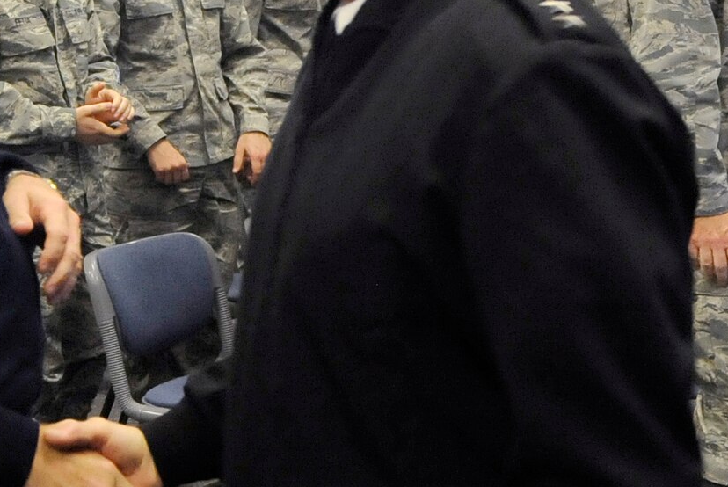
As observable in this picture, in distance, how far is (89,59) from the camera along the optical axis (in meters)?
4.47

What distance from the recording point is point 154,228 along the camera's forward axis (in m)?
4.66

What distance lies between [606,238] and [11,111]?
134 inches

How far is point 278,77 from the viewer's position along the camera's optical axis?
491 centimetres

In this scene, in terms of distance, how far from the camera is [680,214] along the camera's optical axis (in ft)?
3.81

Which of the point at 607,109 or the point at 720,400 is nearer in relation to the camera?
the point at 607,109

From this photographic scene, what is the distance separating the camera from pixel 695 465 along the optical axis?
113 cm

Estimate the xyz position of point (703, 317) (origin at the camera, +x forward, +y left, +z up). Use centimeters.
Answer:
(324, -69, -15)

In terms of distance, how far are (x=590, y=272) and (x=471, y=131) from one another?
13 cm

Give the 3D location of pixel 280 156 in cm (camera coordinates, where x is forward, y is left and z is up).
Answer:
(135, 7, 8)

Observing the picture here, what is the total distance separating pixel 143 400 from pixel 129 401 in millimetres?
241

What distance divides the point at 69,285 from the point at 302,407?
660 millimetres

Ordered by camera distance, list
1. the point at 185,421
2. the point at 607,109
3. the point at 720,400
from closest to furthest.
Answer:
the point at 607,109
the point at 185,421
the point at 720,400

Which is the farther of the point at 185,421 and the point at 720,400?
the point at 720,400

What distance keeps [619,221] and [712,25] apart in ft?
7.11

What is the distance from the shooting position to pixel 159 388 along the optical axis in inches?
152

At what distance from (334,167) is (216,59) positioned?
3585 mm

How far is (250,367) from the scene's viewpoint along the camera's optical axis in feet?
4.12

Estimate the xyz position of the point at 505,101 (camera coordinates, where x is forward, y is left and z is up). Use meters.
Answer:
(1.09, -0.10, 0.10)

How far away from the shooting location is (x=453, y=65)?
1.13 meters

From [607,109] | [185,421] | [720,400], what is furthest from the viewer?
[720,400]

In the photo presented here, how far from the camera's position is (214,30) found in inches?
186

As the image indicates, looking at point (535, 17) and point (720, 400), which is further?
point (720, 400)
